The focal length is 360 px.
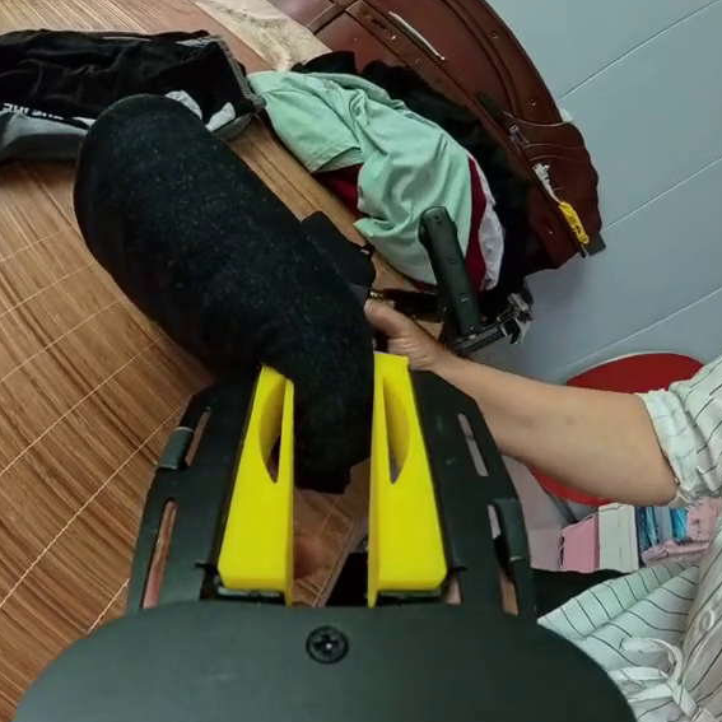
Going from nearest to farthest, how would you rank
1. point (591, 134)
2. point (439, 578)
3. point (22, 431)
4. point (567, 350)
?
1. point (439, 578)
2. point (22, 431)
3. point (591, 134)
4. point (567, 350)

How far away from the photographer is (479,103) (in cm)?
120.1

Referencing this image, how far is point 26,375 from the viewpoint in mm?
250

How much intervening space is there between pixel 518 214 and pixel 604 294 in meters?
1.04

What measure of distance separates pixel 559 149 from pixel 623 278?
74.6 cm

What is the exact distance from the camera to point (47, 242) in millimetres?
305

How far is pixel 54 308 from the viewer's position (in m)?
0.29

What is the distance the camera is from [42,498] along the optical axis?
0.22m

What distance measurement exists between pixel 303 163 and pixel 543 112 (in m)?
1.21

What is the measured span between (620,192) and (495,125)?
0.71m

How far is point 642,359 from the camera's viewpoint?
1.66m

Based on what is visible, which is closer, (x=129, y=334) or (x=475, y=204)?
(x=129, y=334)

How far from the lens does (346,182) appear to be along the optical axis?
762mm

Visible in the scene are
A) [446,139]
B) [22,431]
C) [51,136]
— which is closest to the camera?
[22,431]

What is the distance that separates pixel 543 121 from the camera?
4.085 feet

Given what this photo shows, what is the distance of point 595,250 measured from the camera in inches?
60.22

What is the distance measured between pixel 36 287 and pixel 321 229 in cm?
41.5

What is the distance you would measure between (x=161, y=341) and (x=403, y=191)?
1.888ft

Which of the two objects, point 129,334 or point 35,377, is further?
point 129,334

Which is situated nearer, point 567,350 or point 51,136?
point 51,136

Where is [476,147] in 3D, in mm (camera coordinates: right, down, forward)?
(363, -643, 955)

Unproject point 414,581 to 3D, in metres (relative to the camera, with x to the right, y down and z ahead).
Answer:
(0.011, 0.043, 0.063)

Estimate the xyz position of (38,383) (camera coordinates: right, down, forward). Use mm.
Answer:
(-309, 22, 257)
